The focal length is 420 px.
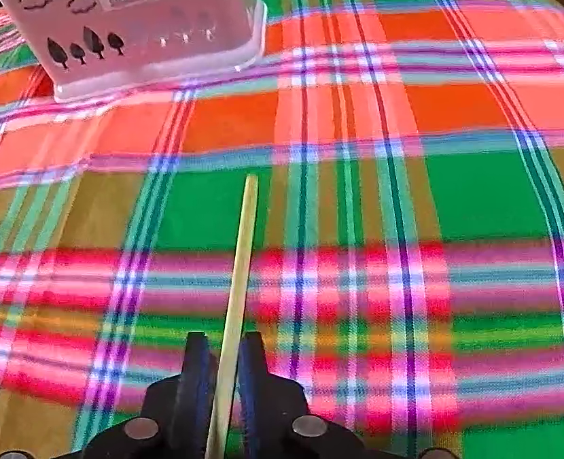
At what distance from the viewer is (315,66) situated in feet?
0.71

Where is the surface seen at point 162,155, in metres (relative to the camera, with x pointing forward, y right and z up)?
(0.191, -0.056, 0.036)

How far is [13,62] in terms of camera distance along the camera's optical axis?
29.5 cm

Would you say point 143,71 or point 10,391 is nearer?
point 10,391

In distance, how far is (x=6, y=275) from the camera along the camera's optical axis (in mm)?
162

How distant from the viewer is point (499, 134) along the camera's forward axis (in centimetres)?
16.5

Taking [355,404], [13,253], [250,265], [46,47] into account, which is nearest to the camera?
[355,404]

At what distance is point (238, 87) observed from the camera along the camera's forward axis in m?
0.21

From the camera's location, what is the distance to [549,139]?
157mm

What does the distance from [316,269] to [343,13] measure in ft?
0.62

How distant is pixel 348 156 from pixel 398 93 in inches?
1.95

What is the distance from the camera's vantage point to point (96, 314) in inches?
5.72

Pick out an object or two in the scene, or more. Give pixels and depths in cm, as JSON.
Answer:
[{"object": "pink utensil basket", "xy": [141, 15], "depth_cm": 20.2}]

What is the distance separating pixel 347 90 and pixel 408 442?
0.16 metres

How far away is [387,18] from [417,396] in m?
0.22

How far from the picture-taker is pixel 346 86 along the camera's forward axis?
0.655ft

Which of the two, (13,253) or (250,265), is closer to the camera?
(250,265)

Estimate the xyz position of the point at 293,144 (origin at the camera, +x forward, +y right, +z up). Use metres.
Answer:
(0.182, 0.006, 0.037)
